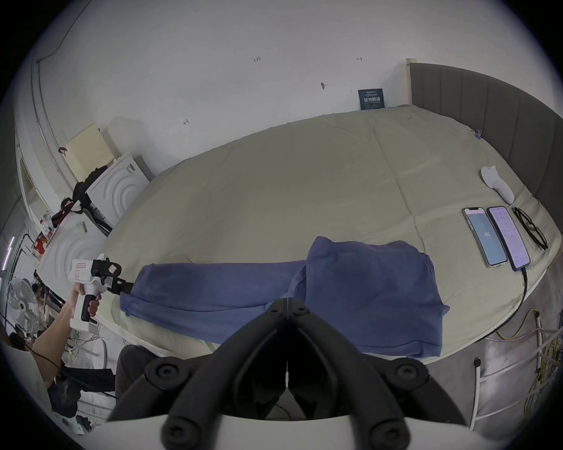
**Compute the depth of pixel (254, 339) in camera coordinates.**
6.6 cm.

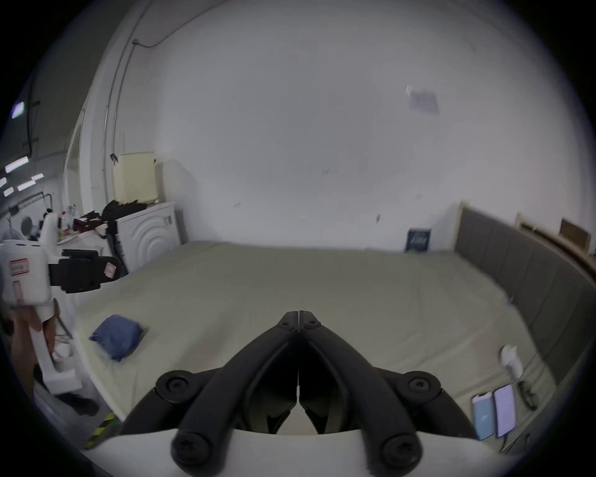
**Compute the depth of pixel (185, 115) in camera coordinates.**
113.6 cm.

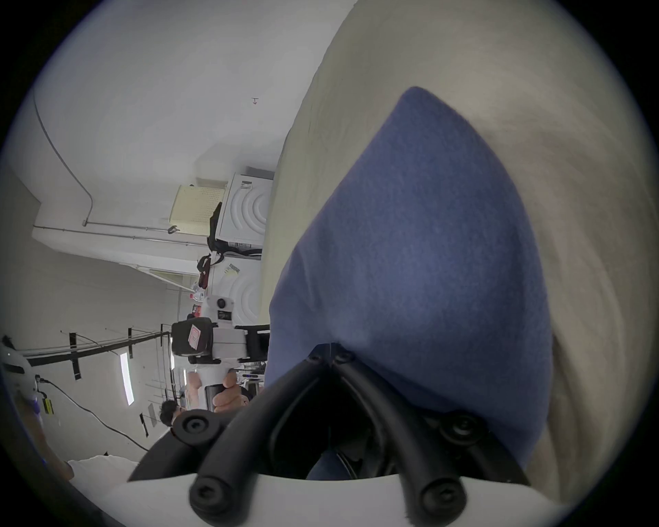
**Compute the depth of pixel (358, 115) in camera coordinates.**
16.1 cm.

